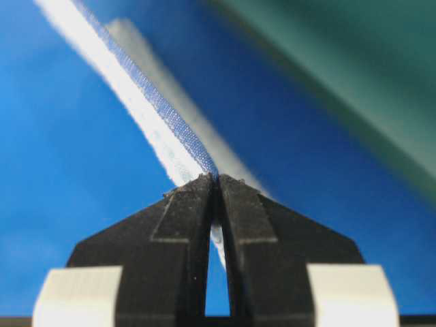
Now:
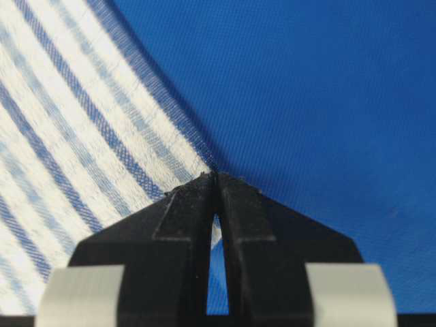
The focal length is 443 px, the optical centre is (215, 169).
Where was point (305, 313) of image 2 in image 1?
on the gripper
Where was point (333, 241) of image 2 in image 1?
on the gripper
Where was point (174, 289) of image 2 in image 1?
on the gripper
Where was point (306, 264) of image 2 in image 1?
on the gripper
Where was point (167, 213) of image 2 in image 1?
on the gripper
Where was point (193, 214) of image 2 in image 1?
on the gripper
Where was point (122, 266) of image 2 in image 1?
on the gripper
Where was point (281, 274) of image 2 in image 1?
on the gripper
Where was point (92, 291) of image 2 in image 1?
on the gripper
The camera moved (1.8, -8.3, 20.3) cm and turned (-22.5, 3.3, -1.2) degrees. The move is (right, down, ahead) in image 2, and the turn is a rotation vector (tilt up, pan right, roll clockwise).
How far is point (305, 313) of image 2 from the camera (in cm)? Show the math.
Match in image 1: it moves with the camera, so can't triangulate
Depth ≈ 7.7 cm
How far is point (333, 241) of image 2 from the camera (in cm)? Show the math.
Match in image 1: it moves with the camera, so can't triangulate
Depth ≈ 8.8 cm
